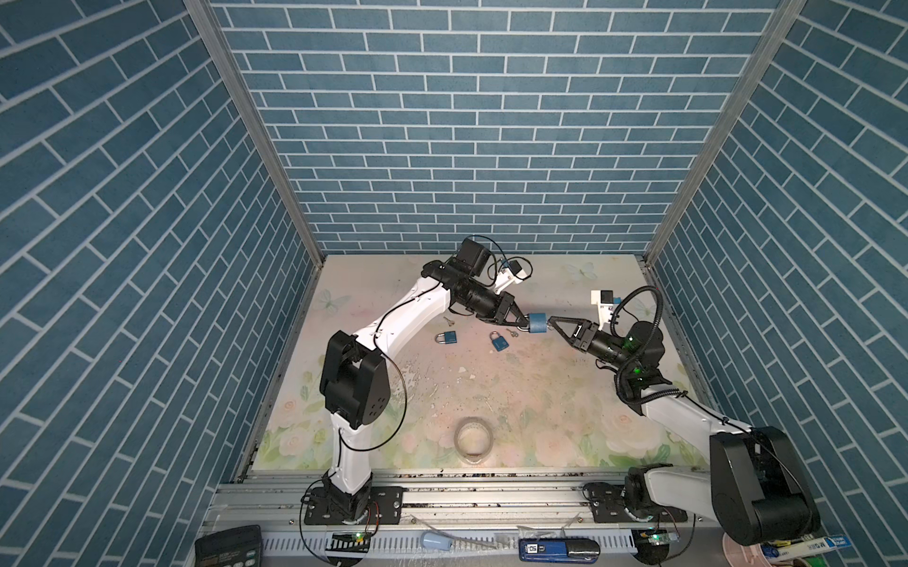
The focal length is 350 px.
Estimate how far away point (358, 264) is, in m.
1.235
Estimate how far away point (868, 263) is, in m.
0.582
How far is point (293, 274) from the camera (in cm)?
112.0
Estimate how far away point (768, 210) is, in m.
0.779
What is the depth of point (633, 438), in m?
0.855
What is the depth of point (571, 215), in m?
1.136
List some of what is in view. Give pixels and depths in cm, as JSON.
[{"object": "blue padlock", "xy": [500, 343], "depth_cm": 100.1}, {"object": "clear tape roll", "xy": [474, 437], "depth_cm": 84.8}]
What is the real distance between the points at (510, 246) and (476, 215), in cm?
18.4
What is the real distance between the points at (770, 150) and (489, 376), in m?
0.846
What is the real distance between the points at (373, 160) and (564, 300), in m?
0.716
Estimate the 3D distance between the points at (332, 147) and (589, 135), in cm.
69.6
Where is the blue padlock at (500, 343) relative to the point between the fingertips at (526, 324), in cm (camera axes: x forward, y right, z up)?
21.6, -4.0, -7.8
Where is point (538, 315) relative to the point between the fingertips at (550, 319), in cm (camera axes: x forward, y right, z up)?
-0.4, -2.8, 0.9
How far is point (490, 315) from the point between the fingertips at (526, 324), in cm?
10.5
